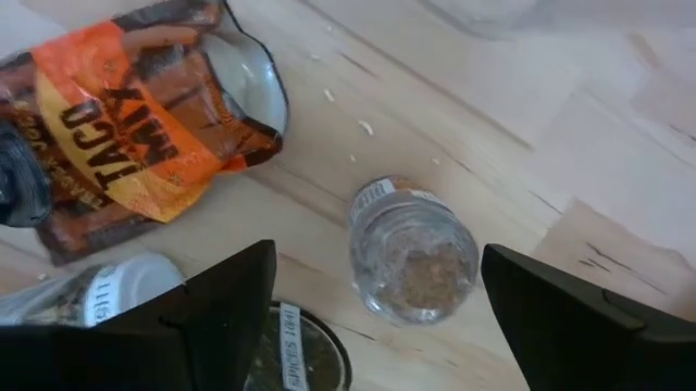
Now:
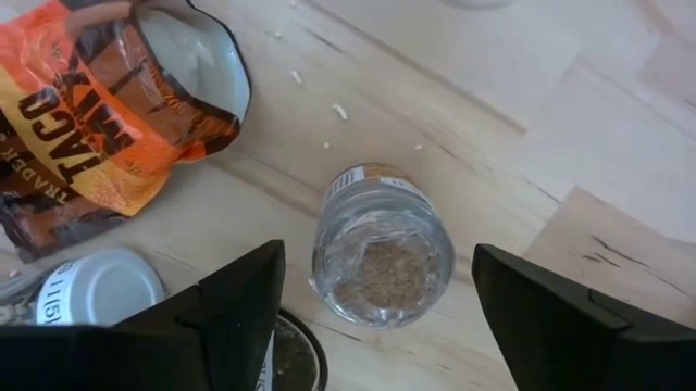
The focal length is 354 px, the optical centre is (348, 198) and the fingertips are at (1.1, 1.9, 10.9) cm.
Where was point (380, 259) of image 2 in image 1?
[418, 265]
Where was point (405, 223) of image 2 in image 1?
[440, 233]
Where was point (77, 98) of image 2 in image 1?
[125, 111]
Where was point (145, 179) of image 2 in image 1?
[184, 188]
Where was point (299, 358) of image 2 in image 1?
[325, 356]
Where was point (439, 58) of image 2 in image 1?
[458, 81]
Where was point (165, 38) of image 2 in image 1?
[220, 61]
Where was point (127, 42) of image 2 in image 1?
[191, 65]
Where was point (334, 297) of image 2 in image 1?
[376, 298]
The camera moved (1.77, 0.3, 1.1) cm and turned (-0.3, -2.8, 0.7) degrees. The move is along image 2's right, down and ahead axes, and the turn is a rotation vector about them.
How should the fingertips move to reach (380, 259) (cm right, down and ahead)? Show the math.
Match in image 1: (418, 265)
Lens distortion: small
Without the rotation = (418, 265) rotated by (0.3, 2.8, -0.7) degrees = (437, 263)
Shift in x = 437 - 380 = 57 px
Pixels from centre = 437 - 348 = 89 px
Depth = (focal length * move right - pixels from centre * move ahead) / shift = (354 * 1.77 - 89 * 1.1) / 57 = (626.58 - 97.9) / 57 = 528.68 / 57 = 9.3 cm
Right of the camera = (x - centre x) * depth / focal length = (380 - 348) * 9.3 / 354 = 0.8 cm
Down from the camera = (y - centre y) * depth / focal length = (259 - 198) * 9.3 / 354 = 1.6 cm
From the fingertips = (right, down, depth) - fingertips = (0.8, 1.6, 9.3) - (1.1, 1.9, 10.9) = (-0.3, -0.3, -1.6) cm
Between the fingers? yes
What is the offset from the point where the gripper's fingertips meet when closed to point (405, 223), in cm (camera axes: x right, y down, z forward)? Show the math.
Match in image 1: (440, 233)
Lens distortion: small
Without the rotation = (440, 233) rotated by (0.3, 2.8, -0.7) degrees = (459, 230)
Shift in x = 459 - 405 = 54 px
Pixels from centre = 459 - 348 = 111 px
Depth = (focal length * move right - pixels from centre * move ahead) / shift = (354 * 1.77 - 111 * 1.1) / 54 = (626.58 - 122.1) / 54 = 504.48 / 54 = 9.3 cm
Right of the camera = (x - centre x) * depth / focal length = (405 - 348) * 9.3 / 354 = 1.5 cm
Down from the camera = (y - centre y) * depth / focal length = (223 - 198) * 9.3 / 354 = 0.7 cm
From the fingertips = (right, down, depth) - fingertips = (1.5, 0.7, 9.3) - (1.1, 1.9, 10.9) = (0.4, -1.2, -1.6) cm
Between the fingers? maybe
